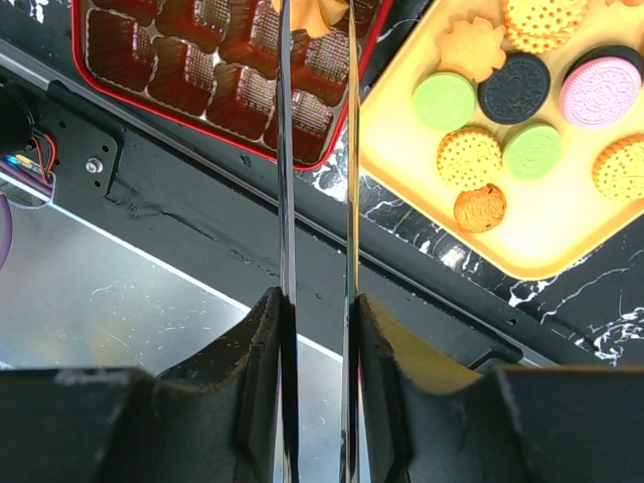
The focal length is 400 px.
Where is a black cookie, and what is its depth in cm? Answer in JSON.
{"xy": [515, 91], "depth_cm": 26.4}
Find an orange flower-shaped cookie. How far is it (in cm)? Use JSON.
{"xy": [470, 49], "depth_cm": 25.2}
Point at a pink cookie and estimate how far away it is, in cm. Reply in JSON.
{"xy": [600, 91], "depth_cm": 25.0}
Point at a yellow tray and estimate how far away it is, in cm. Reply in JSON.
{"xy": [557, 216], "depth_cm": 31.8}
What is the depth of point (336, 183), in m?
0.338
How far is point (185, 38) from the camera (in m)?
0.257
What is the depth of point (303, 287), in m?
0.401
